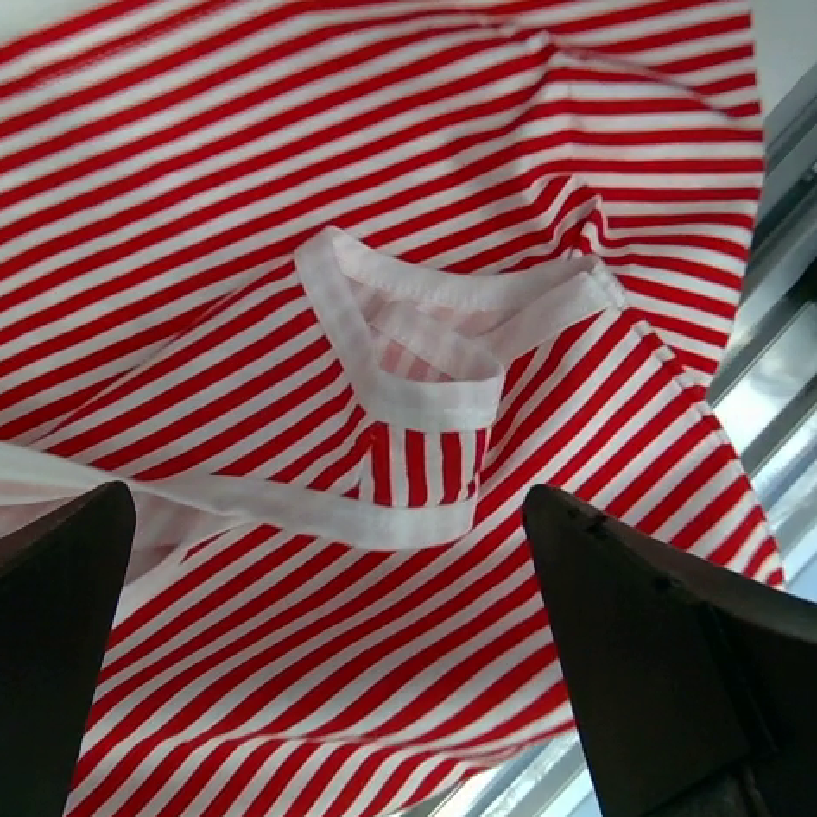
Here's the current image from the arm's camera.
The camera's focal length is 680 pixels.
Relative to the end effector, the striped cloth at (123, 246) falls on the left.
Along where the gripper points, the separation between its tips and the striped cloth is 0.10 m.
